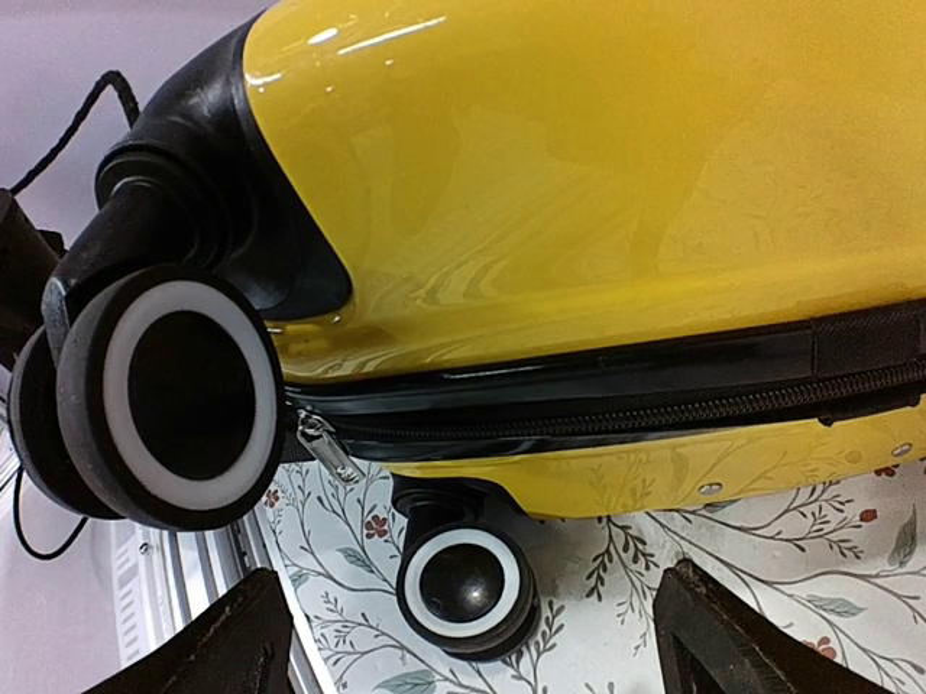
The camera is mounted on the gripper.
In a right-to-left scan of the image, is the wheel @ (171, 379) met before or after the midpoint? after
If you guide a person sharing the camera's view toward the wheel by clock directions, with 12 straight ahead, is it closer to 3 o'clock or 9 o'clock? 9 o'clock
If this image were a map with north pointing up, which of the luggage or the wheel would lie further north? the luggage
